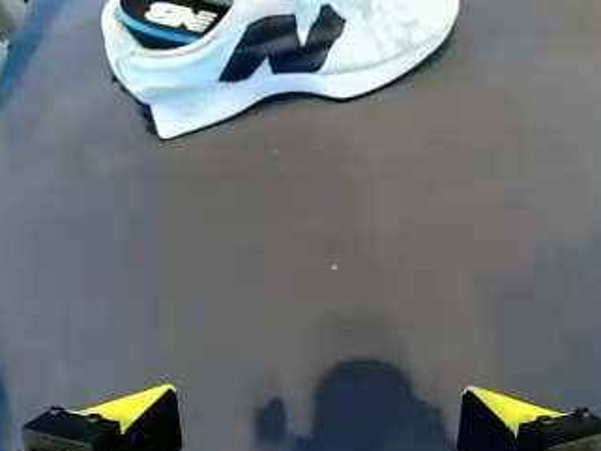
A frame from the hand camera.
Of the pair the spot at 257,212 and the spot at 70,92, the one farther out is the spot at 70,92.
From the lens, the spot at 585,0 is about 12.7 in away.
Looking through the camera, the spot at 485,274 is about 10.0 in away.
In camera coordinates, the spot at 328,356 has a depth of 10.0 in.
